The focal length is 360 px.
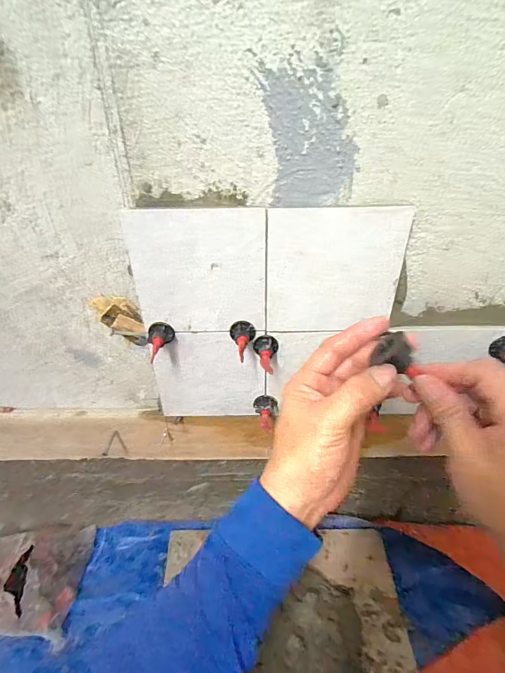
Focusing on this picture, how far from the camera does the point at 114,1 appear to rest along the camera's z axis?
0.29 metres

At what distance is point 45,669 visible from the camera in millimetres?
597

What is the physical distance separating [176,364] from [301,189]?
10.28 inches

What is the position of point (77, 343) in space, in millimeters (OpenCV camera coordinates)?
(-234, 9, 480)

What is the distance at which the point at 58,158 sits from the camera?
1.158ft

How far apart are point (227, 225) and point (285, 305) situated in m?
0.12

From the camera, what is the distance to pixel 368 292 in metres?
0.41

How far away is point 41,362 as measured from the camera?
500 millimetres

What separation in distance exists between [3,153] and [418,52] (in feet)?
1.28

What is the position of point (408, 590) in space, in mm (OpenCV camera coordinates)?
(290, 474, 669)

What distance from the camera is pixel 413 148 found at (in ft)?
1.14

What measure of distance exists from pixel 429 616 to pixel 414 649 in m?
0.06

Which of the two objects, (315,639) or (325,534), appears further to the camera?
(325,534)

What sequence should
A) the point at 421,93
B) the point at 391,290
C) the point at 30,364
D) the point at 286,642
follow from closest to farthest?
the point at 421,93 → the point at 391,290 → the point at 30,364 → the point at 286,642

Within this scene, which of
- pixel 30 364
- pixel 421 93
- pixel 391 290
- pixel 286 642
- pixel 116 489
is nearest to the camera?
pixel 421 93

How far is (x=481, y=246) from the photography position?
1.328 feet

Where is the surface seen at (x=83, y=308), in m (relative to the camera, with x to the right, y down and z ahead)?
(-0.212, -0.035, 0.450)

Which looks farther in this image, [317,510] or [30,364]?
[30,364]

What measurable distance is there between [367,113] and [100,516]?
79.3 cm

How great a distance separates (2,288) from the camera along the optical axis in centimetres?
43.1

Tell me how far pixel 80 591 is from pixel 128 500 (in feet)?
0.60

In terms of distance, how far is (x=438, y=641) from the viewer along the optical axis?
616mm

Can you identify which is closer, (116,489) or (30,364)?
(30,364)
